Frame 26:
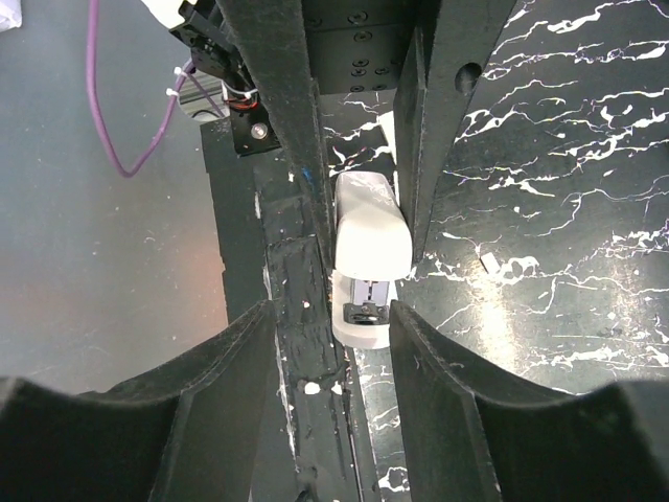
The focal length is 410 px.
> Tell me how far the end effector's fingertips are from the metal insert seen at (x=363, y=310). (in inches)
0.8 inches
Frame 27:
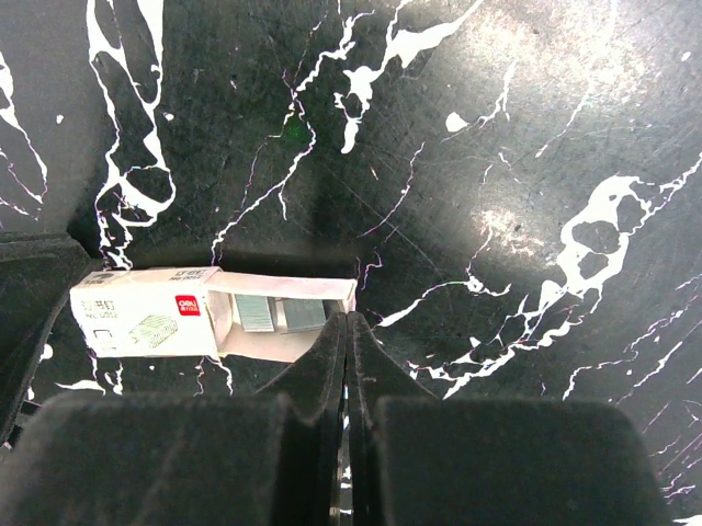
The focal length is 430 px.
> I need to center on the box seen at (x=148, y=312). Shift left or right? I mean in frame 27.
left
